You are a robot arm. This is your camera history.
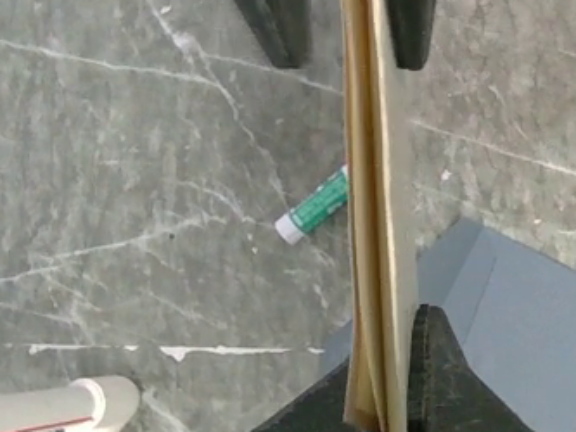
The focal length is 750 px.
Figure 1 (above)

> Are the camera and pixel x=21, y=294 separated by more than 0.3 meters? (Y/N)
Y.
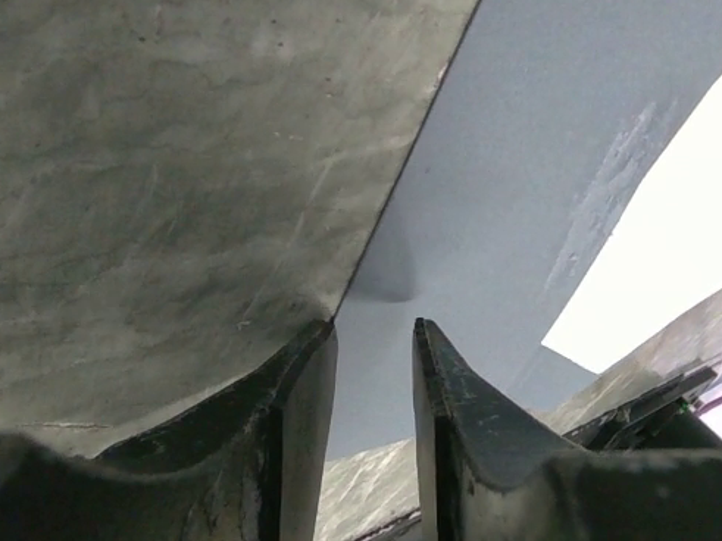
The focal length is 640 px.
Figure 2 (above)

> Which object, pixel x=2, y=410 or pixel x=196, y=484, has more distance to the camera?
Pixel x=2, y=410.
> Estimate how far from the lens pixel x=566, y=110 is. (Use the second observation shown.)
Approximately 0.146 meters.
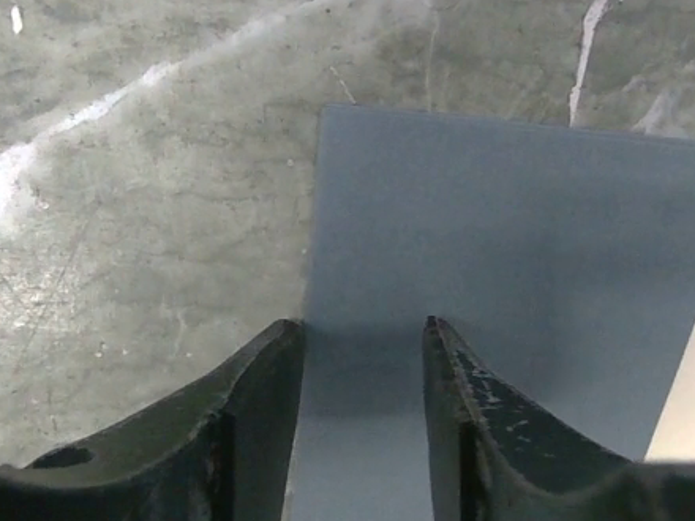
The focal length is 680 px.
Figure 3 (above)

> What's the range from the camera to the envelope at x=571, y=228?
Approximately 0.148 meters.
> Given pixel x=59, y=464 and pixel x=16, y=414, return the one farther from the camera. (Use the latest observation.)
Pixel x=16, y=414.
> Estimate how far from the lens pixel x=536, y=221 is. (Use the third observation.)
Approximately 0.147 meters.
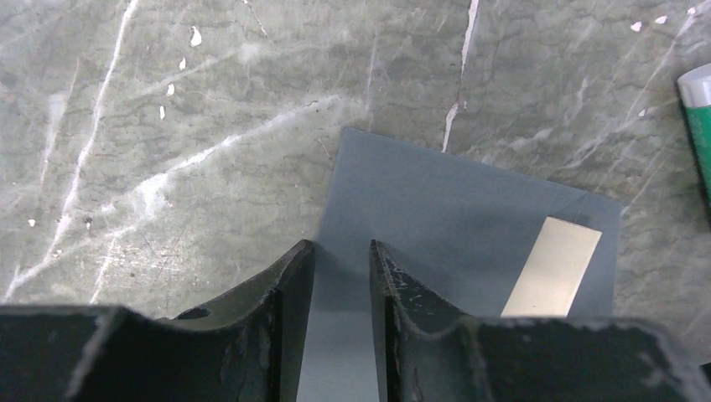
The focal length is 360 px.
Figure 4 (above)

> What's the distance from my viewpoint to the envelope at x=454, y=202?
Approximately 0.153 meters.
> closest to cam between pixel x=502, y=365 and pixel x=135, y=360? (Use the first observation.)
Pixel x=502, y=365.
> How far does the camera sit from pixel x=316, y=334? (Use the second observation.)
Approximately 0.131 meters.
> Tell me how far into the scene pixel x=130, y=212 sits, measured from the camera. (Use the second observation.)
Approximately 0.099 meters.
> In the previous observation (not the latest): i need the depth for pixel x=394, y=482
Approximately 0.169 meters.
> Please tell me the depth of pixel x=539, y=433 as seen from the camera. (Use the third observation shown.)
Approximately 0.083 meters.
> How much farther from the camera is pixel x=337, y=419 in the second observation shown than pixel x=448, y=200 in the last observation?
0.031 meters.
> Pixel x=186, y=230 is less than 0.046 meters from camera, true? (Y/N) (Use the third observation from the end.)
N.
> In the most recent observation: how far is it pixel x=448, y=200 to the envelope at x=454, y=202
Approximately 0.003 meters.
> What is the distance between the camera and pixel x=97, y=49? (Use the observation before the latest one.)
Approximately 0.131 meters.
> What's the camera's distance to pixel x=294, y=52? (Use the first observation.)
Approximately 0.148 meters.
